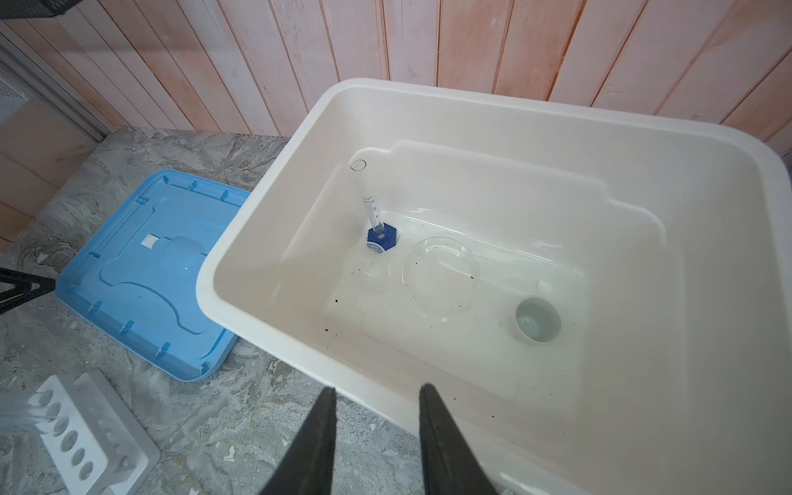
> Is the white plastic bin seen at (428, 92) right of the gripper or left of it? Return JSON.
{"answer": "right"}
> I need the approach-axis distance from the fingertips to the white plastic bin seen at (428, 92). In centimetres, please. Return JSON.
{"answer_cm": 21.3}
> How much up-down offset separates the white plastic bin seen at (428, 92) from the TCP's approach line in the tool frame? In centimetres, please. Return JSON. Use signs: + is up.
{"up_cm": 8.9}
